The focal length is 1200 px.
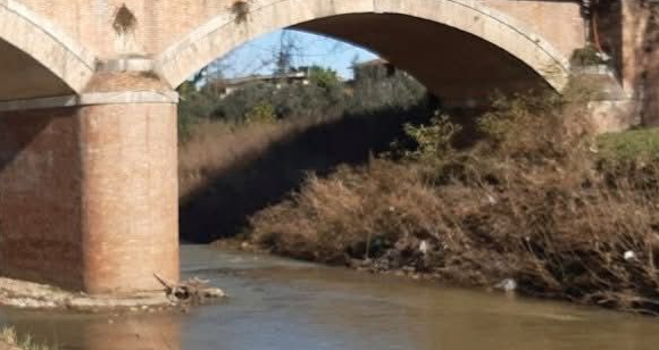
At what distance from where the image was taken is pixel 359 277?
23624 millimetres

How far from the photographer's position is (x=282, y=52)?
166 ft

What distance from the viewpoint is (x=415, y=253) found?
23.8 metres

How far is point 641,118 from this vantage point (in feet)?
87.8

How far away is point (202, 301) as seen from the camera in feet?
64.6

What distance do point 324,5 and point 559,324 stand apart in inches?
298

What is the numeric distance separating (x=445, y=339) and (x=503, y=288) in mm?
4987

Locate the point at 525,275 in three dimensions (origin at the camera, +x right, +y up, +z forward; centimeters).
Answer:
(333, -172, 2125)

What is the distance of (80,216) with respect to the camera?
19.2m

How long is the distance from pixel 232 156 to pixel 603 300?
1609 centimetres

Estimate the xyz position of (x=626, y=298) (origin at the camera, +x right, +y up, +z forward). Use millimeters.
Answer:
(4492, -1878, 19084)

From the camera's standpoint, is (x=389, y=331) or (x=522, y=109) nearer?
(x=389, y=331)

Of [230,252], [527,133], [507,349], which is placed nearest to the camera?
[507,349]

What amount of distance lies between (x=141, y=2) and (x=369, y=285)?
6.76 metres

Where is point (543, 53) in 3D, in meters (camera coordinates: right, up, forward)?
(4.42, 2.53, 25.76)

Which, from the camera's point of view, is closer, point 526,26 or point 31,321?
point 31,321

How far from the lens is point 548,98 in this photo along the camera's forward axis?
2516 cm

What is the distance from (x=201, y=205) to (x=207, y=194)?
0.32m

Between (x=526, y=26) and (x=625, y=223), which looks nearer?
(x=625, y=223)

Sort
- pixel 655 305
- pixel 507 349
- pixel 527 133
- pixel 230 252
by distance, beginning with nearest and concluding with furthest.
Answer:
pixel 507 349, pixel 655 305, pixel 527 133, pixel 230 252

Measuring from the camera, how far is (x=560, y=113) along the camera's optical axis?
24.4 meters

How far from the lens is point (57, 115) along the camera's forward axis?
19660mm

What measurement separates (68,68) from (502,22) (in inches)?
389
